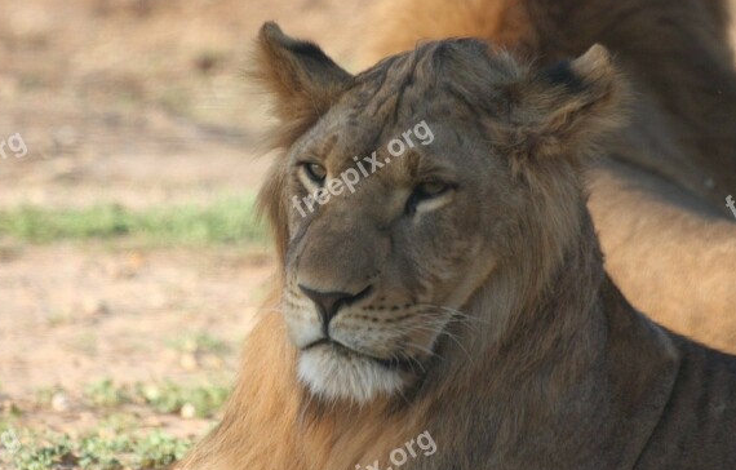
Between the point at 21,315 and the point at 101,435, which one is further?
the point at 21,315

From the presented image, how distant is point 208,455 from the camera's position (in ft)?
27.5

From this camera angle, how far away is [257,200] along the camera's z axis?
26.1 ft

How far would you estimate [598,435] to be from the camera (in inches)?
312

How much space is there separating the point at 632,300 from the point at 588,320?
8.44 feet

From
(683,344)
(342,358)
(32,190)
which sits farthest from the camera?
(32,190)

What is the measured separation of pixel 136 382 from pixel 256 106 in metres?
12.0

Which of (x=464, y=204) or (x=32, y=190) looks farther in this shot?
(x=32, y=190)

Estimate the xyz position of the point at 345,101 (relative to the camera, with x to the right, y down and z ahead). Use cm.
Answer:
(-5, -29, 766)

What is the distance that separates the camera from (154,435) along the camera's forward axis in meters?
10.6

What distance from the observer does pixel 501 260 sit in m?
7.46

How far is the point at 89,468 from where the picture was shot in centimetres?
996

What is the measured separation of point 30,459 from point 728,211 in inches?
152

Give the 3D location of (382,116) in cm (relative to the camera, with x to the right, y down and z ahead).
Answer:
(3, -25, 739)

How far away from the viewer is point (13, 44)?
2631 cm

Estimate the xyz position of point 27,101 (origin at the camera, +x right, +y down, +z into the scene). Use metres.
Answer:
(-2.21, -0.87, 23.03)

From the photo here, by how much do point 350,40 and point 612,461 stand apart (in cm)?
1915

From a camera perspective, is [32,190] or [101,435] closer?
[101,435]

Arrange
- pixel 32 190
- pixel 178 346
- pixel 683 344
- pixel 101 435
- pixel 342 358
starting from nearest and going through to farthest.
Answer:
pixel 342 358, pixel 683 344, pixel 101 435, pixel 178 346, pixel 32 190

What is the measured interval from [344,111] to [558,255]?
56cm

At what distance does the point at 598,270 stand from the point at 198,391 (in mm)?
4160

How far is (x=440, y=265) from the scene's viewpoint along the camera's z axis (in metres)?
7.20

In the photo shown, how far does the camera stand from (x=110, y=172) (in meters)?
19.9
